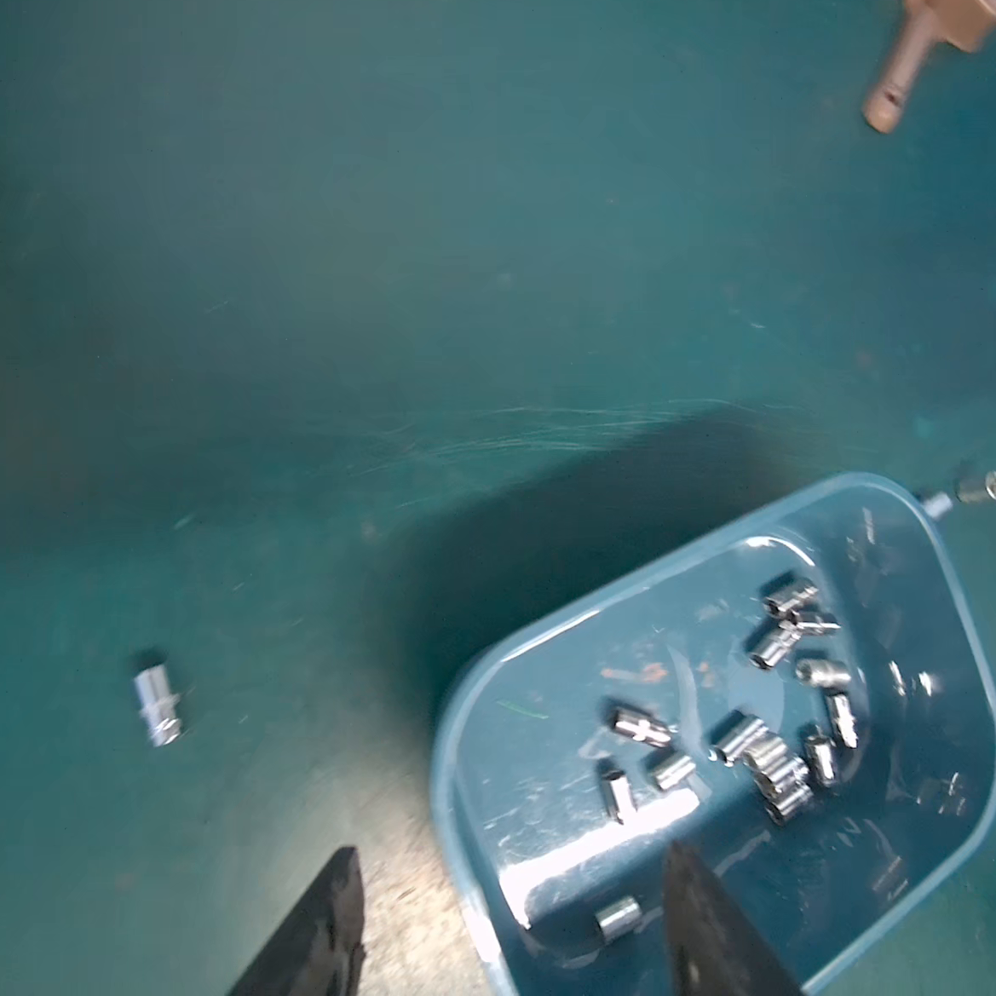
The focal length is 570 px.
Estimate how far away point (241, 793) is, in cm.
21.9
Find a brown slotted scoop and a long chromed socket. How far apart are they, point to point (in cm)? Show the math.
Brown slotted scoop: pixel (958, 7), depth ≈ 35.9 cm
Long chromed socket: pixel (158, 703), depth ≈ 20.7 cm
Gap across the image ≈ 54.3 cm
Depth gap = 35.9 − 20.7 = 15.2 cm
Total distance = √(gap across the image² + depth gap²) = √(54.3² + 15.2²) = 56.4 cm
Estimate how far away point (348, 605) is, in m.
0.236
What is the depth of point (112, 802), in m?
0.207
